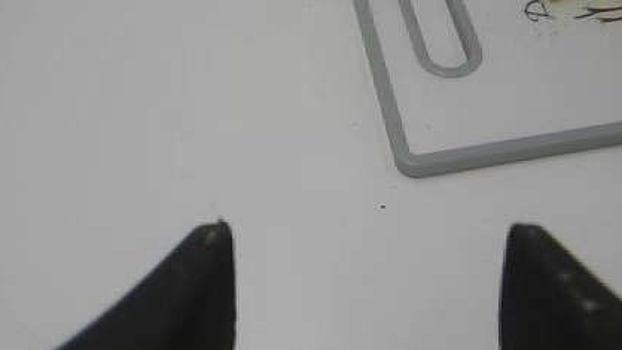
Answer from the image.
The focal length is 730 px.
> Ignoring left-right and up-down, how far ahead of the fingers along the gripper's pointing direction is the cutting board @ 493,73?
About 30.6 cm, forward only.
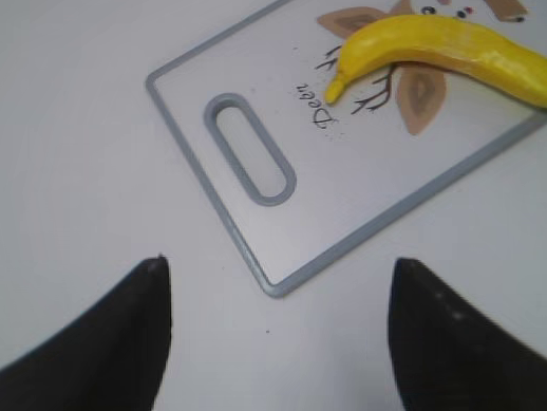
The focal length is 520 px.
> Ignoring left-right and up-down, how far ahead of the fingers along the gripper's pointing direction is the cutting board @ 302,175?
About 27.4 cm, forward only.
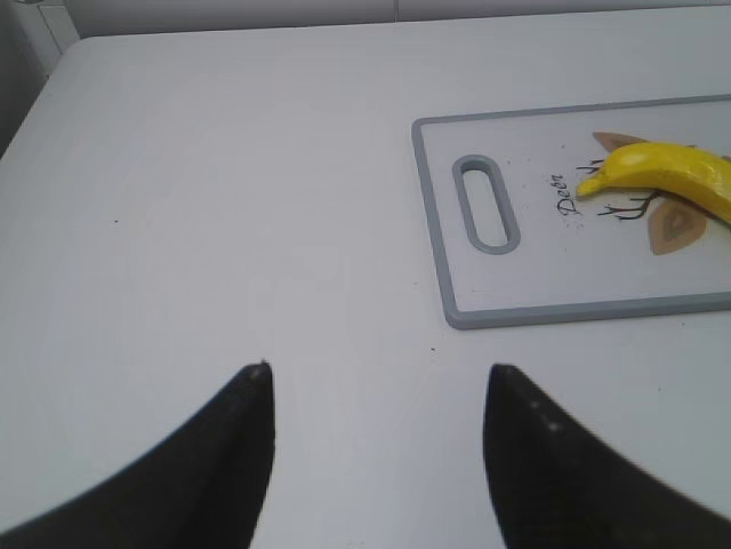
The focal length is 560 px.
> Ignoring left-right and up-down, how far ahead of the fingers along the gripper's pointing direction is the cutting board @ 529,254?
About 29.7 cm, forward only.
